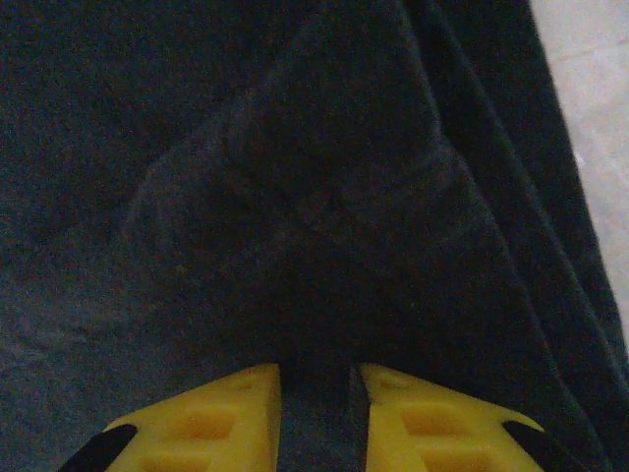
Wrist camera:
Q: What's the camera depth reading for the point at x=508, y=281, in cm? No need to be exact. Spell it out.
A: Eight centimetres.
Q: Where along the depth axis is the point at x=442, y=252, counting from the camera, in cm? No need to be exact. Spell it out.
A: Eight centimetres.
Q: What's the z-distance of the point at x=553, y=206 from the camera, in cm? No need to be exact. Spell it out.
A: Eight centimetres.
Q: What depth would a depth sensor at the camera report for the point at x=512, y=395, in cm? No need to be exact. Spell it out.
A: Eight centimetres.
